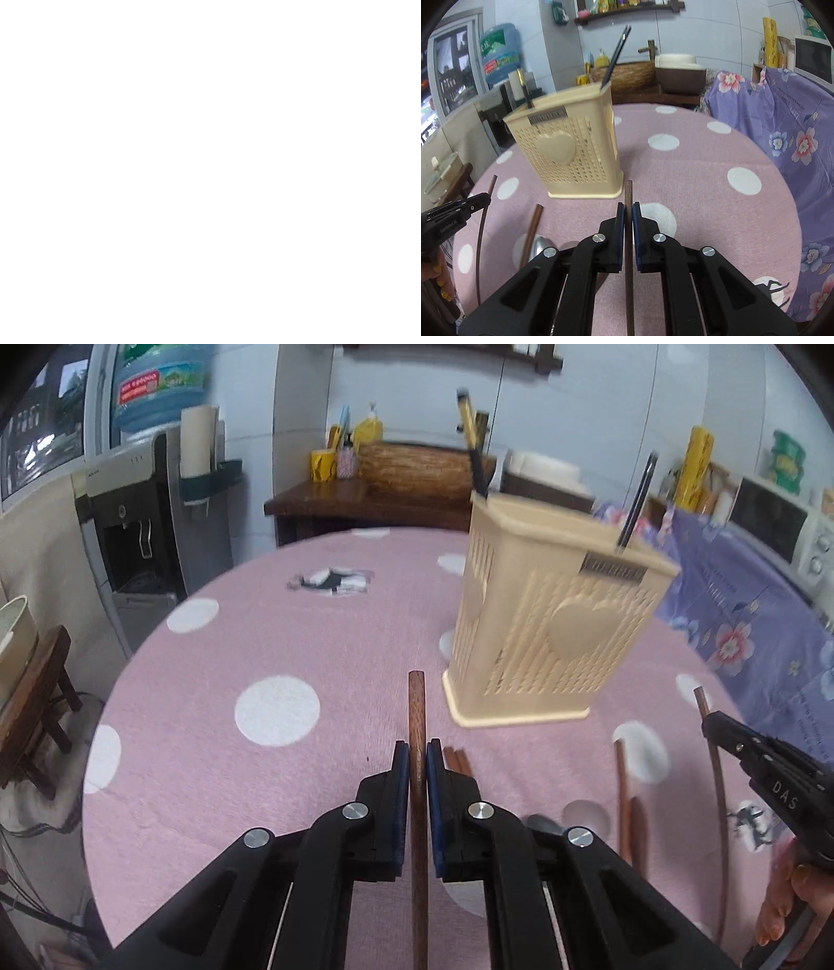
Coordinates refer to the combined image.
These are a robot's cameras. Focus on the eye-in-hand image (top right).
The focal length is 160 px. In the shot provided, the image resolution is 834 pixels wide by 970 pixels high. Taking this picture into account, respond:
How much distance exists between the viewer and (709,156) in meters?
0.29

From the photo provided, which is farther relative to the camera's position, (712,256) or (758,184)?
(758,184)

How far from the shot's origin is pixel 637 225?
0.09 metres

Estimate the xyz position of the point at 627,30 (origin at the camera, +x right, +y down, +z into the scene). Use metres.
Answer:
(0.000, -0.185, 0.157)

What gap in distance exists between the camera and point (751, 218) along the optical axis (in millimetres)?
171

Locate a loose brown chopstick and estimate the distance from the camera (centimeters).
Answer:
(532, 233), 19.7 centimeters

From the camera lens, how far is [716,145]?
0.31m

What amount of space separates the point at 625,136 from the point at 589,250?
13.36 inches

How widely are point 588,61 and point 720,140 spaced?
1139mm

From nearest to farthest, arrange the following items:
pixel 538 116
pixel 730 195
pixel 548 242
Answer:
pixel 538 116 → pixel 548 242 → pixel 730 195

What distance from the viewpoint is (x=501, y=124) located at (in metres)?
0.76

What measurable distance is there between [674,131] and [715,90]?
1.373 ft

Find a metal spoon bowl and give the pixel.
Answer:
(541,247)

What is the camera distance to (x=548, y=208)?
23.8 cm

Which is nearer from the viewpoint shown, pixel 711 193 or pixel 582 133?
pixel 582 133

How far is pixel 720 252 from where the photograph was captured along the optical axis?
149mm

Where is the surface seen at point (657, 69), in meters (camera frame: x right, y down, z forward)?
(0.129, -0.431, 0.600)

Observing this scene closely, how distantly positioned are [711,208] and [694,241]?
5.9 centimetres

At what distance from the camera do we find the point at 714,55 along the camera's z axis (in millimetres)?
771
